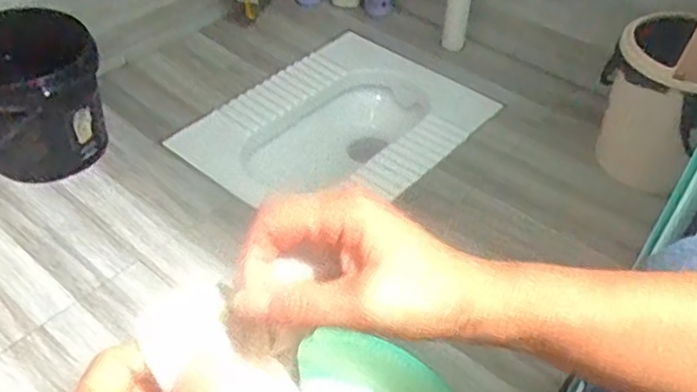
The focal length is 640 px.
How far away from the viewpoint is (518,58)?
1444 millimetres

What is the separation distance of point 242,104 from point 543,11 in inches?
26.20

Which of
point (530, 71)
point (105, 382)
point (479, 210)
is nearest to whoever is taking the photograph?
point (105, 382)

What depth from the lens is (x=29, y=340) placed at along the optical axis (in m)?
0.897

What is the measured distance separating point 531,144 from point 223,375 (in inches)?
40.15

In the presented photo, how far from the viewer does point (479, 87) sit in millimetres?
1369

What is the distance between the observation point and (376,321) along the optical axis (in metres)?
0.274

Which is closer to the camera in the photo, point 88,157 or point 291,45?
point 88,157

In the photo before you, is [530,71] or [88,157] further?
[530,71]

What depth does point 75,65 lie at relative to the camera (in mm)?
1067

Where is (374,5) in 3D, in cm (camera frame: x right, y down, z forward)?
(6.1, -45.3, 152.6)

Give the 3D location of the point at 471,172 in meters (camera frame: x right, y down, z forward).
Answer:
(0.224, -0.042, 1.169)

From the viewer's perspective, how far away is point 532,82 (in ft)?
4.751

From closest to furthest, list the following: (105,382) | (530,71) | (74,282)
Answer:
(105,382) → (74,282) → (530,71)

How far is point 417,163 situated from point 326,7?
551mm

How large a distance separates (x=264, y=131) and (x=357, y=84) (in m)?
0.246

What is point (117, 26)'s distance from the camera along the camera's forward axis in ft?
4.132

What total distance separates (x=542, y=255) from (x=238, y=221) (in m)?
0.498

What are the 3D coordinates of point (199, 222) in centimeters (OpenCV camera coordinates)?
(-24.9, 4.4, 107.3)

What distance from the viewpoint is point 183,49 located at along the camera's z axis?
1374 mm

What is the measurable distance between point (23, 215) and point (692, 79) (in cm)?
108.3

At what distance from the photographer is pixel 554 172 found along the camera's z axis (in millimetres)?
1173

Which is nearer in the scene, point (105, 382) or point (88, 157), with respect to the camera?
point (105, 382)
